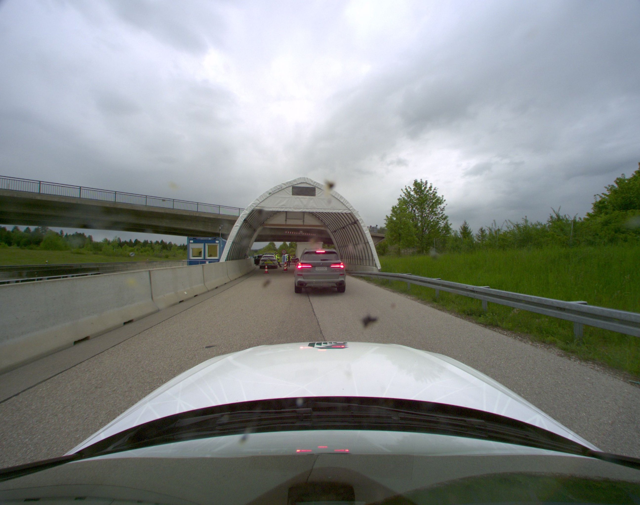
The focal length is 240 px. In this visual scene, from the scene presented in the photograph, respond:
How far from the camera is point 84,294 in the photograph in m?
4.63

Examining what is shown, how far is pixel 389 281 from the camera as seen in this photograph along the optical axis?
39.1ft

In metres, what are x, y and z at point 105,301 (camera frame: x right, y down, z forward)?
(-4.64, 1.07, 5.08)

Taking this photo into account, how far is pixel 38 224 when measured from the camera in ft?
95.9

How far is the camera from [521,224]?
660 inches

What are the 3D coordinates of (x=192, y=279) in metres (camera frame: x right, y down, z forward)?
(-5.00, 1.06, 9.08)

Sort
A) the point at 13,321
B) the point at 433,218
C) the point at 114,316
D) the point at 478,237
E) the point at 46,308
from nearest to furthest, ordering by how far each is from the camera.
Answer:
the point at 13,321 < the point at 46,308 < the point at 114,316 < the point at 478,237 < the point at 433,218

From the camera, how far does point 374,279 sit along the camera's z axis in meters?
13.5

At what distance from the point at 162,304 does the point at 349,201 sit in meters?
12.9

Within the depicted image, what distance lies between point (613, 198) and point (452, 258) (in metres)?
10.1

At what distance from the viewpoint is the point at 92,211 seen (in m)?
24.7

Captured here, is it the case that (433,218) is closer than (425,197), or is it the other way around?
(425,197)

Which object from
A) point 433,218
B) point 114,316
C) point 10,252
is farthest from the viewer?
point 10,252

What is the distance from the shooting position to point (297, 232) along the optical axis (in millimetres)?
39113

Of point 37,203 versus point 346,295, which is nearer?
point 346,295

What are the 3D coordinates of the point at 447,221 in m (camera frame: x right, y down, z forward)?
(15.89, -3.81, 30.99)

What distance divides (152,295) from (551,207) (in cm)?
2157

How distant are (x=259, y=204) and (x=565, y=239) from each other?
17.1 metres

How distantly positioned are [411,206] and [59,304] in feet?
109

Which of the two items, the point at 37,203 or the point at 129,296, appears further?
the point at 37,203

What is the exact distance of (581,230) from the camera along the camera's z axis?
11.6m

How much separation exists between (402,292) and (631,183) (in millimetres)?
14893

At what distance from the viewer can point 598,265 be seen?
6393 mm
